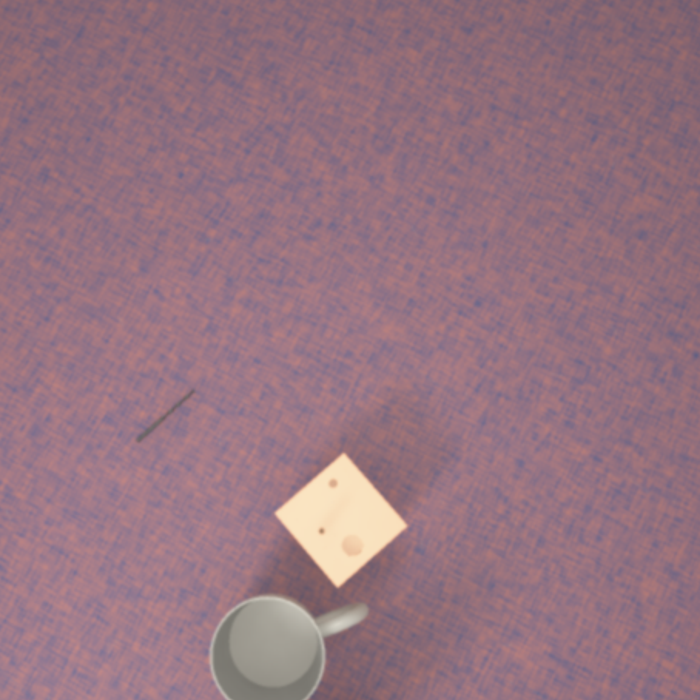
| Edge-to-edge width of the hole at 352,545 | 0.014 meters |
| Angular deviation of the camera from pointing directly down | 13 degrees |
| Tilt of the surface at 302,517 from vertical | 90 degrees |
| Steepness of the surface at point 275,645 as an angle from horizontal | 0 degrees |
